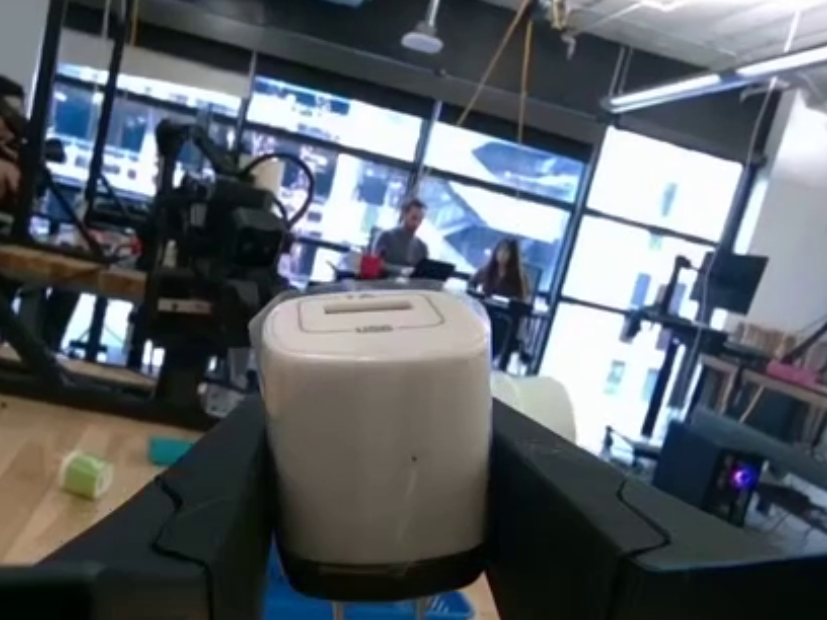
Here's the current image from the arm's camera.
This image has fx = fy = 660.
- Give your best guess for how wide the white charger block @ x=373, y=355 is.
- 1.1 in
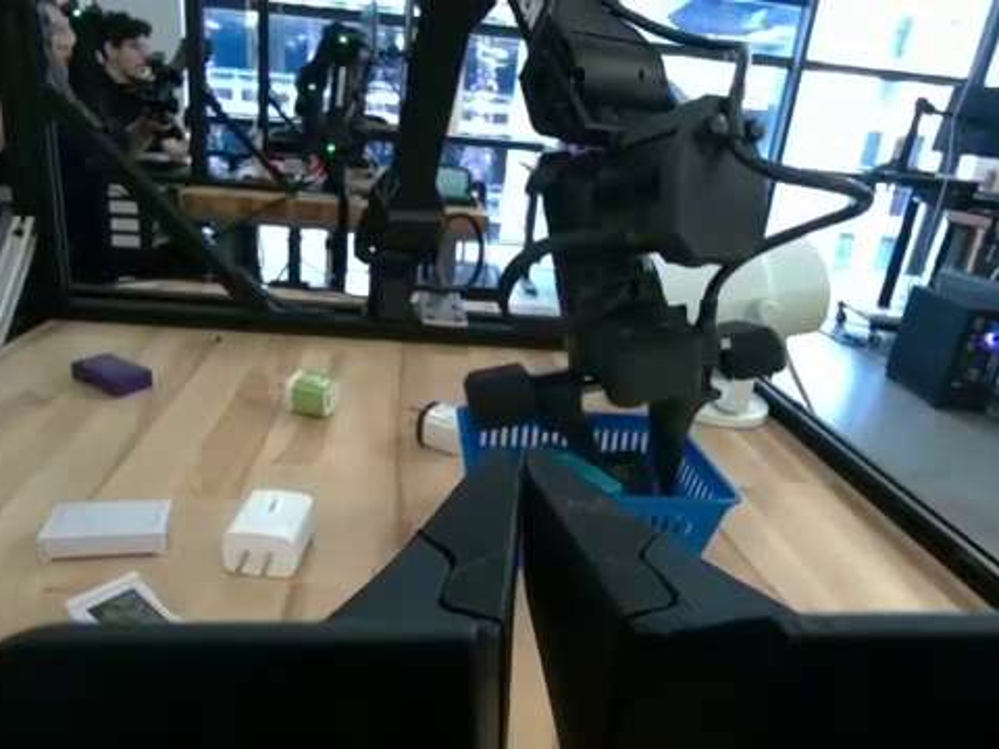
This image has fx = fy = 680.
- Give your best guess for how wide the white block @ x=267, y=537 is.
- 1.7 in
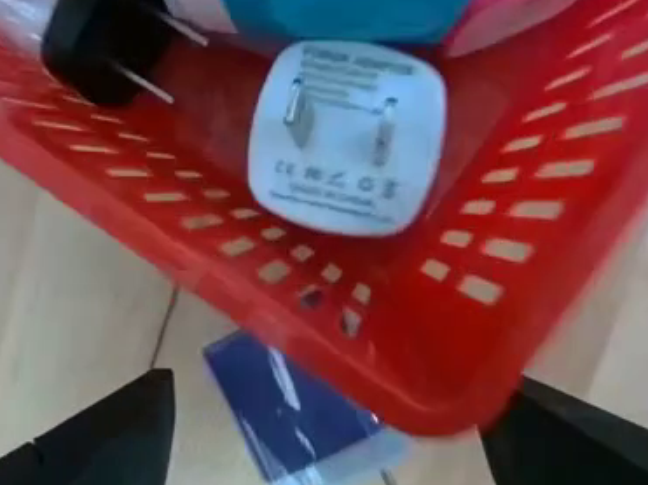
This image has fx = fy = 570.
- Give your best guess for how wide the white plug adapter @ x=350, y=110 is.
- 1.3 in
